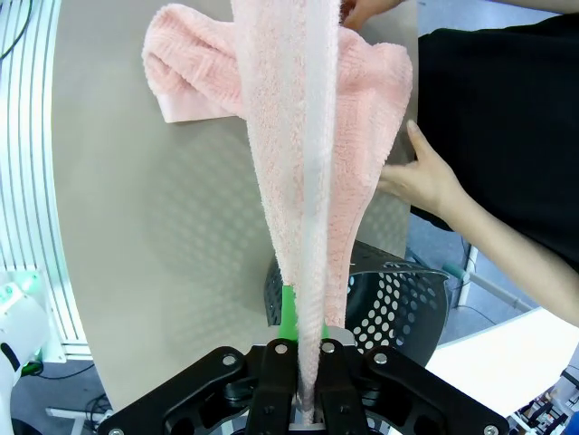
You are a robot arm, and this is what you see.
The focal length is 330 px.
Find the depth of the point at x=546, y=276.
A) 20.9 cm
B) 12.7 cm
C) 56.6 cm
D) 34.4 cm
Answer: D)
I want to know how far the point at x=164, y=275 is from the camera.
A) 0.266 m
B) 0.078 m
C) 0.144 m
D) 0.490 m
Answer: D)
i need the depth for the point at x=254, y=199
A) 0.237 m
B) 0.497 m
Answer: B)
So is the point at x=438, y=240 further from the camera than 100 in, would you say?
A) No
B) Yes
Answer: A)
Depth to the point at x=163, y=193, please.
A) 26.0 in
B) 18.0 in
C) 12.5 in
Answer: B)
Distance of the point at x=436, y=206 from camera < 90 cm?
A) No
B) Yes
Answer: B)
